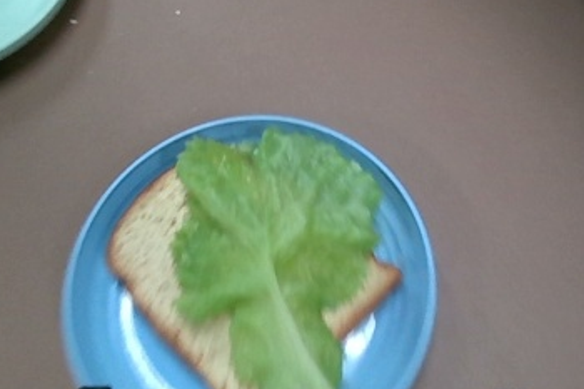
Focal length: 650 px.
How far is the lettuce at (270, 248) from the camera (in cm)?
34.0
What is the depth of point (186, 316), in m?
0.327
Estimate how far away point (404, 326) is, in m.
0.338
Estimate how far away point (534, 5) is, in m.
0.444
